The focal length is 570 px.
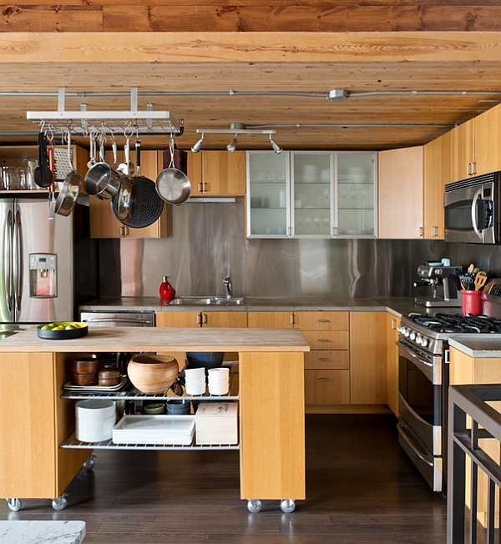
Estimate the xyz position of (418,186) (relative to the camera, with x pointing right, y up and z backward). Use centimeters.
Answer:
(140, 71, -480)

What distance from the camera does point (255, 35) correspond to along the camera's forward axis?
109 inches

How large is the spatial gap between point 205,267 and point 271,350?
8.63 ft

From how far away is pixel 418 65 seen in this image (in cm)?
288

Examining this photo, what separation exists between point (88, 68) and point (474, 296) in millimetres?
2837

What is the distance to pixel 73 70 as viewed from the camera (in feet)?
9.67

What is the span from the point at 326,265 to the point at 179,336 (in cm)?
254

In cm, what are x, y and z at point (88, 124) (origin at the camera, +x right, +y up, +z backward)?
(-101, 92, -358)

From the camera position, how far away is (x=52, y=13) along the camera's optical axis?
119 inches

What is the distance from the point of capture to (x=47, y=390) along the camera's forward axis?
10.1 ft

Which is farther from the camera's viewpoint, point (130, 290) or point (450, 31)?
point (130, 290)

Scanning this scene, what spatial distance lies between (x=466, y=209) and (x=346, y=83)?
47.1 inches

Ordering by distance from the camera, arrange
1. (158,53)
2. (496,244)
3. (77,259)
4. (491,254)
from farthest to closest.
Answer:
(77,259)
(491,254)
(496,244)
(158,53)

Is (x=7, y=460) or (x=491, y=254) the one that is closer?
(x=7, y=460)

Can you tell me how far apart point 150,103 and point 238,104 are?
2.16 feet

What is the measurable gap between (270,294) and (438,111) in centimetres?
238

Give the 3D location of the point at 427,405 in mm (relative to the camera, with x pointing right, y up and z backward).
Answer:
(1042, -782, -3377)

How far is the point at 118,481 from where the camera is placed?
3469 millimetres

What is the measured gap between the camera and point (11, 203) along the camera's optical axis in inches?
183

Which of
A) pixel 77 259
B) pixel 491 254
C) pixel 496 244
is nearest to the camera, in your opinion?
pixel 496 244

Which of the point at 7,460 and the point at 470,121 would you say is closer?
the point at 7,460

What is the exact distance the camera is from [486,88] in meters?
3.29

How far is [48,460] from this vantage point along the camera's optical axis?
3.07 meters
